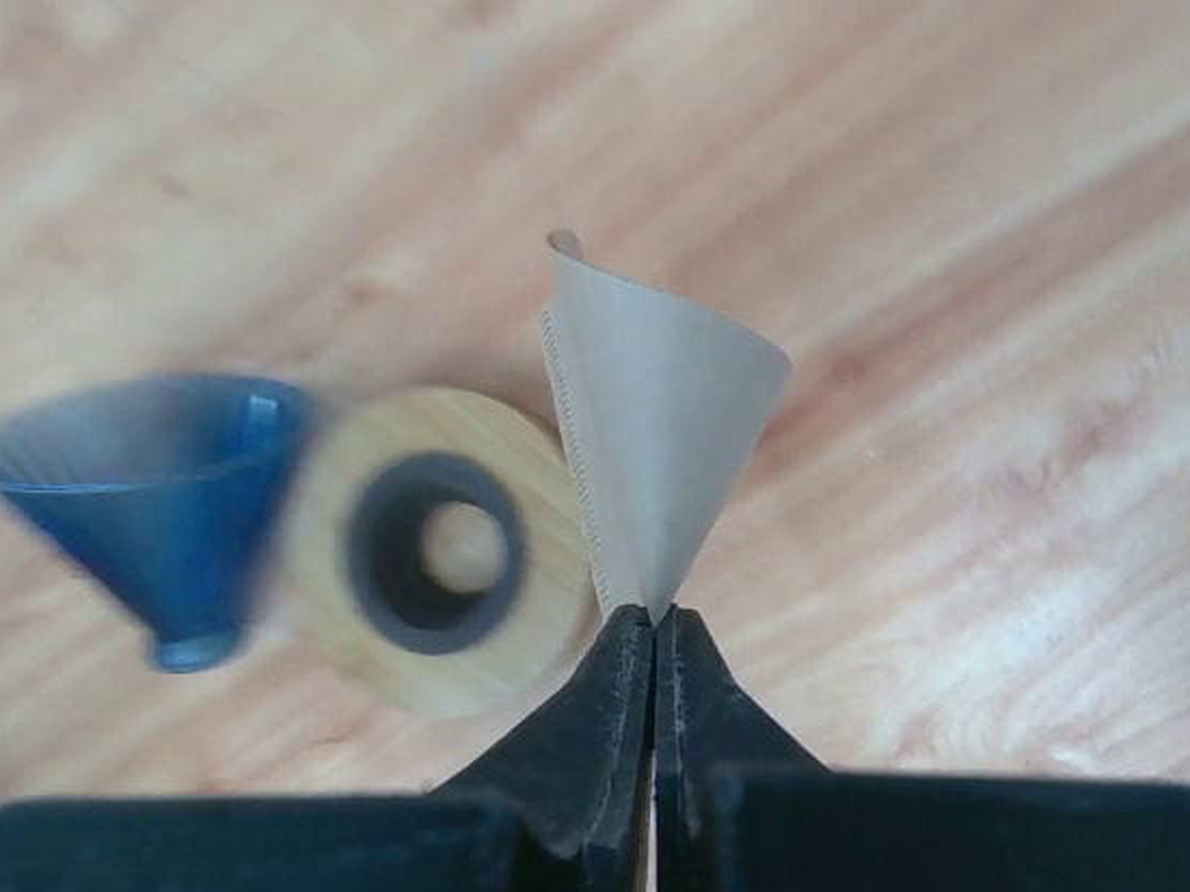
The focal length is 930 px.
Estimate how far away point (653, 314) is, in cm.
13.0
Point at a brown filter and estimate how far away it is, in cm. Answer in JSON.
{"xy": [657, 413], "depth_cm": 13.0}
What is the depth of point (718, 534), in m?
0.28
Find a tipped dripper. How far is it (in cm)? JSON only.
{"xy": [156, 508], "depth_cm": 26.5}
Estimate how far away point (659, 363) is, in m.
0.13
